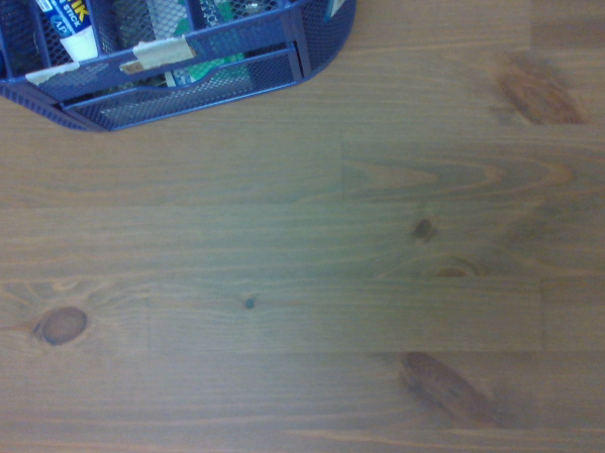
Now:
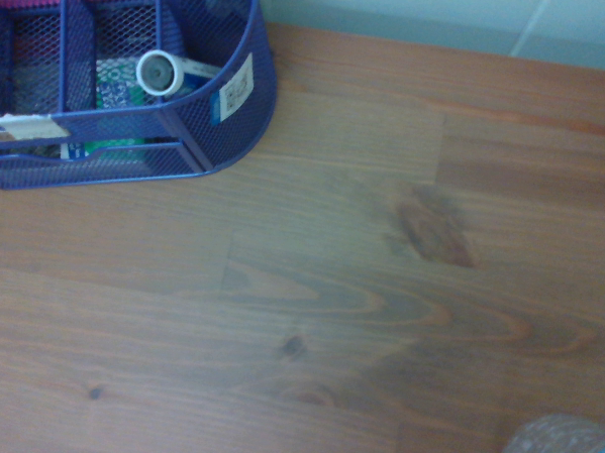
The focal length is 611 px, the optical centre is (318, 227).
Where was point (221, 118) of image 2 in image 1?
[331, 14]
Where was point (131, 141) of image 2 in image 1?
[242, 56]
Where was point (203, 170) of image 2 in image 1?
[302, 76]
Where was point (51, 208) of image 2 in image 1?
[164, 143]
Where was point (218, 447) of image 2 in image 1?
[373, 332]
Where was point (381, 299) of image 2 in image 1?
[498, 169]
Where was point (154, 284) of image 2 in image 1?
[278, 196]
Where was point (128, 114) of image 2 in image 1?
[256, 22]
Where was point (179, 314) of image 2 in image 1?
[309, 219]
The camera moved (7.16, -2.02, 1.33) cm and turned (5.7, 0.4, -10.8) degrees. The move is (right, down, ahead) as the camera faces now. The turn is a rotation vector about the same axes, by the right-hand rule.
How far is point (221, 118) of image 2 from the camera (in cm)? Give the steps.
In image 1: (331, 14)
Lens distortion: small
Corrected for the turn = (331, 14) rotated by (-5.7, -0.4, 10.8) degrees = (359, 85)
Shift in x = 359 − 221 = 138 px
Pixels from centre = 359 − 318 = 41 px
Depth = (focal length × move right − pixels from centre × move ahead) ÷ shift = (611 × 7.16 − 41 × 1.33) ÷ 138 = (4374.76 − 54.53) ÷ 138 = 4320.23 ÷ 138 = 31.3 cm
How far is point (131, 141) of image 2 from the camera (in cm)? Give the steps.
In image 1: (242, 56)
Lens distortion: small
Corrected for the turn = (242, 56) rotated by (-5.7, -0.4, 10.8) degrees = (267, 108)
Shift in x = 267 − 131 = 136 px
Pixels from centre = 267 − 318 = -51 px
Depth = (focal length × move right − pixels from centre × move ahead) ÷ shift = (611 × 7.16 − (-51) × 1.33) ÷ 136 = (4374.76 − (-67.83)) ÷ 136 = 4442.59 ÷ 136 = 32.7 cm
